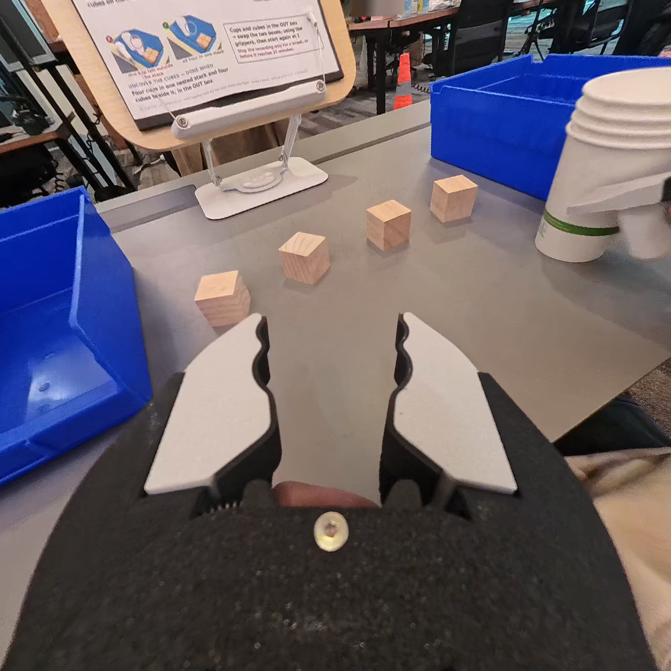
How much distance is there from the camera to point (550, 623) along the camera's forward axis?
0.040 metres

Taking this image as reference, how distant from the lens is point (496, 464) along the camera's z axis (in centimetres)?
6.3

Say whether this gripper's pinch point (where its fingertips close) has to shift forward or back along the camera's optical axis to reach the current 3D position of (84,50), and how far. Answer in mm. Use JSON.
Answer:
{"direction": "forward", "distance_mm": 167}

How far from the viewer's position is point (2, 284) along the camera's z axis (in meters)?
0.341

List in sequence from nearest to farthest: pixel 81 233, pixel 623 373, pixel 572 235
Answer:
pixel 623 373 < pixel 81 233 < pixel 572 235

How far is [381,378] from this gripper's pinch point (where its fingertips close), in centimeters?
10.6

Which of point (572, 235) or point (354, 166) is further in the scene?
point (354, 166)

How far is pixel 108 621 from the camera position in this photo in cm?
4.0

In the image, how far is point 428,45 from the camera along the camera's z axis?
3911 millimetres

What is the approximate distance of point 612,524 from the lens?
7.62 inches

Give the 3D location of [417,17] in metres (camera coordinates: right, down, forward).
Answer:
(0.577, -2.227, 1.975)

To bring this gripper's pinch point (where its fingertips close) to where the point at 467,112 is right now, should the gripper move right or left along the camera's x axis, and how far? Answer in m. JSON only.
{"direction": "right", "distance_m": 0.188}

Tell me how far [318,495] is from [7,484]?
9.55 inches

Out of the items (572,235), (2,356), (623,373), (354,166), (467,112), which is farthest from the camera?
(354,166)

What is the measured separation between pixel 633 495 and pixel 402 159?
55.4 centimetres

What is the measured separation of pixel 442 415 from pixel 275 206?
0.470 metres

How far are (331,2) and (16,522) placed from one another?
2.135 feet

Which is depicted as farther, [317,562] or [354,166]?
[354,166]

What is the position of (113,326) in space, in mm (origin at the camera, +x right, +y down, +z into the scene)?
(-177, -7, 225)

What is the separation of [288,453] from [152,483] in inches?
5.99

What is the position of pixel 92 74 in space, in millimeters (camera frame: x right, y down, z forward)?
(-274, -294, 317)

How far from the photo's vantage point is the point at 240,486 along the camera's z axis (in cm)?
6.7

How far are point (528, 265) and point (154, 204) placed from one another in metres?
0.622

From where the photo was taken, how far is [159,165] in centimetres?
318.8

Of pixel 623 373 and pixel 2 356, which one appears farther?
pixel 2 356

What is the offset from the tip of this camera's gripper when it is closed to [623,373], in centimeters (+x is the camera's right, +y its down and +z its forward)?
(21.3, 3.7, 6.4)

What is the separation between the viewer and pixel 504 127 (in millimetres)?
363
